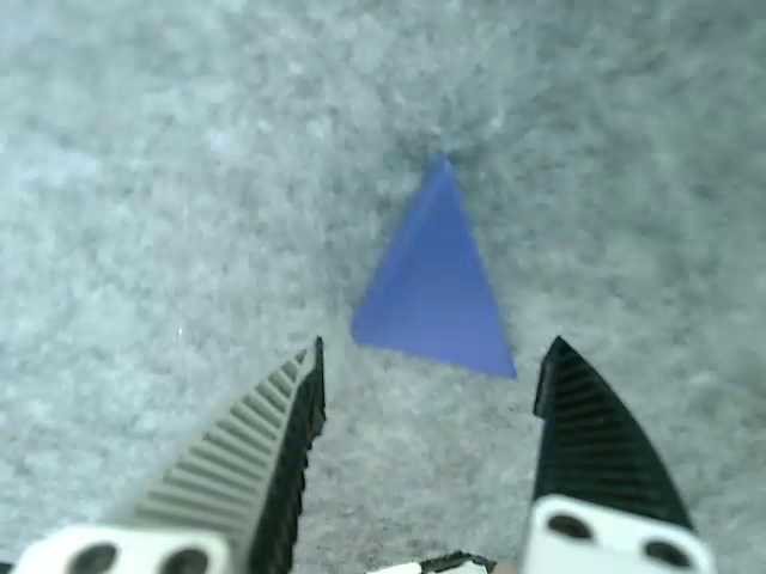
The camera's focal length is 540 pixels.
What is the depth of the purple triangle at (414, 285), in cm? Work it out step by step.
Physical size ≈ 3.1 cm
Edges: (359, 304), (482, 264)
Size in pixels = √((482 − 359)² + (304 − 264)²) = 129 px
Depth = focal length × physical size ÷ size in pixels = 540 × 3.1 ÷ 129 = 13.0 cm
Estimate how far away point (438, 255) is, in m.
0.122
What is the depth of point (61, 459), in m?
0.157
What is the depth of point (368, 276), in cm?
12.9
